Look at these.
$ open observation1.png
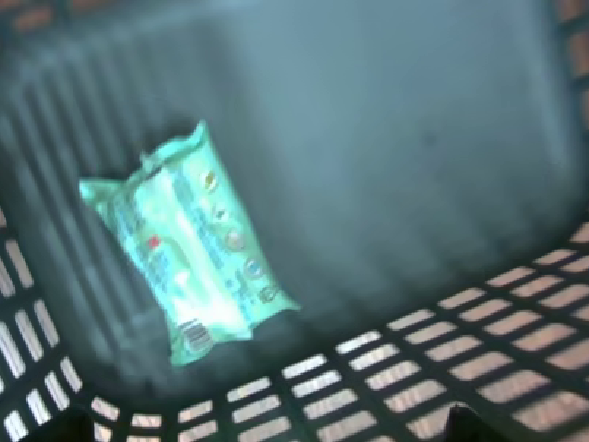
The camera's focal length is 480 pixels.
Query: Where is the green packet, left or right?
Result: left
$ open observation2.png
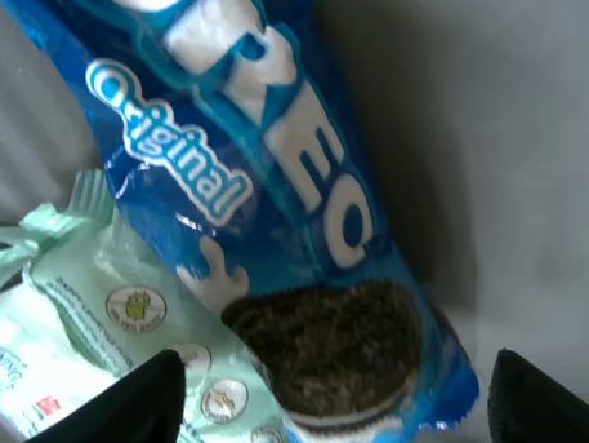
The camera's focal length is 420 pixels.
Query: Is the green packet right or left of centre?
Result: left
